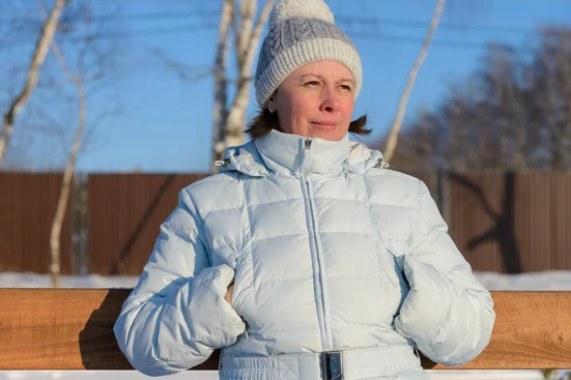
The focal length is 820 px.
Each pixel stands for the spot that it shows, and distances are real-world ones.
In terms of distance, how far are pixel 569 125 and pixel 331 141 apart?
33.1m

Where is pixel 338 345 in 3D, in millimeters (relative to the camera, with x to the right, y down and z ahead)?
(108, 319, 1679)

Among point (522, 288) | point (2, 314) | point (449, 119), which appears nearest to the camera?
point (2, 314)

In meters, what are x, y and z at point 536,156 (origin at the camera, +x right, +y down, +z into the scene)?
(11.20, -1.48, 36.45)

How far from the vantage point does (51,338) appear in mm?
1978

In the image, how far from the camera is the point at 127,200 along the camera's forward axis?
45.9 ft

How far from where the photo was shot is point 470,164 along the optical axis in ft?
132

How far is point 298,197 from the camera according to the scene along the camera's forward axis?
72.5 inches

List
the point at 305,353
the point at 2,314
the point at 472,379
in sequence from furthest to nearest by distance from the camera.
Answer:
the point at 472,379
the point at 2,314
the point at 305,353

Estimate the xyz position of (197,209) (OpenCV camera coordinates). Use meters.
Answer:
(-0.20, 0.05, 1.87)

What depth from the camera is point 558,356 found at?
6.79 feet

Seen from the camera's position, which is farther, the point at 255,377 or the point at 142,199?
the point at 142,199

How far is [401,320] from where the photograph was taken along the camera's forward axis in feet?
5.64

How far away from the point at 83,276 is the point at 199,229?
41.4 feet

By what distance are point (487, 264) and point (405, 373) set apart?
13489 millimetres

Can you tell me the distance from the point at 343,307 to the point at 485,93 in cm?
3896

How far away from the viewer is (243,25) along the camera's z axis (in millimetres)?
8063

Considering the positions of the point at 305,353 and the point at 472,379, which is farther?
the point at 472,379

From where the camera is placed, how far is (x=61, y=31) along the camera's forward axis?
10.3m

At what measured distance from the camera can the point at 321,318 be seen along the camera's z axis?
1.68 meters

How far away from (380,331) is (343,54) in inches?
26.5

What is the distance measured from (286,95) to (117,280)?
1162 cm

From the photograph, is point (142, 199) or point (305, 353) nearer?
point (305, 353)
